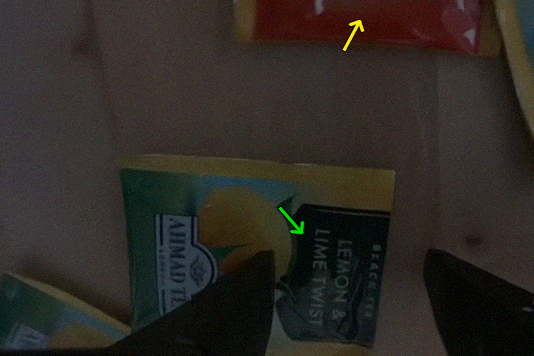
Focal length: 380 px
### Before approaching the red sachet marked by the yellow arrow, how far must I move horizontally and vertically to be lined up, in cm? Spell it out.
Left zero centimetres, up seven centimetres

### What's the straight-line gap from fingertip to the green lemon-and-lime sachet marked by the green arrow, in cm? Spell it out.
Two centimetres

